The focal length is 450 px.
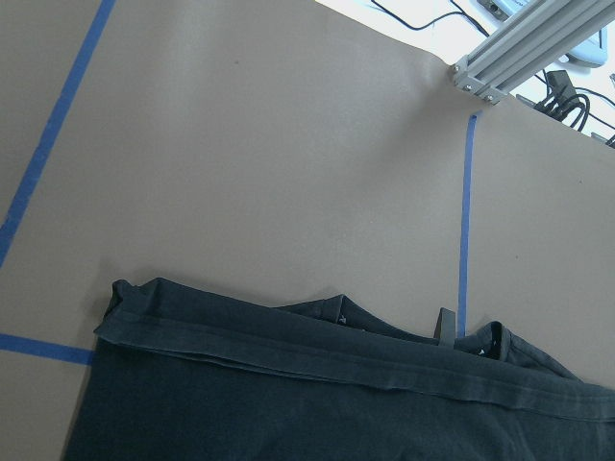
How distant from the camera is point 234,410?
338 mm

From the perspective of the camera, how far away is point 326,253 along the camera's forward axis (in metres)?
0.405

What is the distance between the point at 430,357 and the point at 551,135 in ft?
1.176

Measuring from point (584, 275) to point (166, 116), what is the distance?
0.496 metres

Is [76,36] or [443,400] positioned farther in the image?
[443,400]

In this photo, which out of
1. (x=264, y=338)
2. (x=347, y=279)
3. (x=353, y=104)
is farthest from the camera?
(x=353, y=104)

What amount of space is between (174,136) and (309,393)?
243 mm

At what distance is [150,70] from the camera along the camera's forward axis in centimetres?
38.9

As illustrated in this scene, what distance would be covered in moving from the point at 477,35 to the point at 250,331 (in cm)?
66.3

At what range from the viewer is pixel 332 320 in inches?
15.16

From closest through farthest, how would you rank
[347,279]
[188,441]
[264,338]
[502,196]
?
[188,441], [264,338], [347,279], [502,196]

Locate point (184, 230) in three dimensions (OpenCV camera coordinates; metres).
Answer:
(-0.100, -0.002, 0.364)

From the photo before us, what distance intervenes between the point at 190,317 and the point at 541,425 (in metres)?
0.365

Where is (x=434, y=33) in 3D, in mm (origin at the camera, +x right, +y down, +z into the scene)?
(203, -320, 714)

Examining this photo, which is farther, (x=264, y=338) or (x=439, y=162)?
(x=439, y=162)

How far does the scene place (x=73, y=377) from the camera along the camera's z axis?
30.7cm

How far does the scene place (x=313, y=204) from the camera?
414 millimetres

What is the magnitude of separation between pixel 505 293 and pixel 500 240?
58 mm

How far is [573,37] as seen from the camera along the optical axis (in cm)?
43.3

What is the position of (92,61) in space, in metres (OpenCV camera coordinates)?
(-0.179, -0.143, 0.372)

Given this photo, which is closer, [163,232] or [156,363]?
[156,363]

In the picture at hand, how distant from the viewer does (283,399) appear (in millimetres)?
355

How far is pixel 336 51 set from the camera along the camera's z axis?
478 mm
